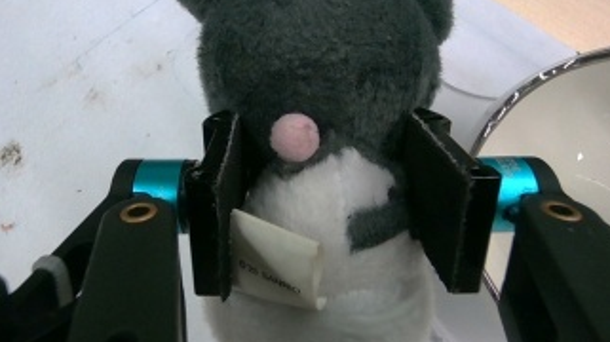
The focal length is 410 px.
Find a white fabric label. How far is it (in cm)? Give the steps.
Location: (274, 255)
Endpoints: (231, 248), (320, 278)
Span in the image = sqrt((320 - 231)**2 + (278 - 248)**2) = 94 px
Physical span ~ 1.8 cm
Distance from the camera = focal length * physical span / span in the image = 410 * 1.8 / 94 = 7.9 cm
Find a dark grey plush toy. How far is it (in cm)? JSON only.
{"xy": [325, 31], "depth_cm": 8.2}
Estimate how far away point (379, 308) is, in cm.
8.3
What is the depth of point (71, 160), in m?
0.292
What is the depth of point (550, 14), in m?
0.297
